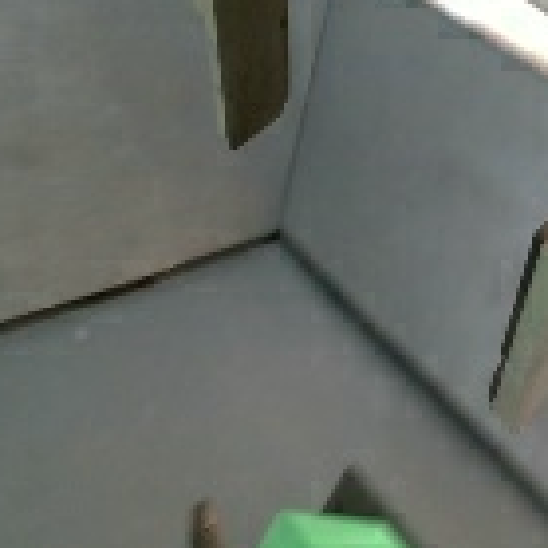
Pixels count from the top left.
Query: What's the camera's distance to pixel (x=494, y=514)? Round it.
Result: 37 centimetres.
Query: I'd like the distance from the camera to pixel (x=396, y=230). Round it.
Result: 48 centimetres.
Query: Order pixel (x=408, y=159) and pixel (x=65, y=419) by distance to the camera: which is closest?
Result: Pixel (x=65, y=419).
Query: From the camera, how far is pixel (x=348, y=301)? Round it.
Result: 48 centimetres.
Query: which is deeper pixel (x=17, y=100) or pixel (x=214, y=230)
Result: Pixel (x=214, y=230).
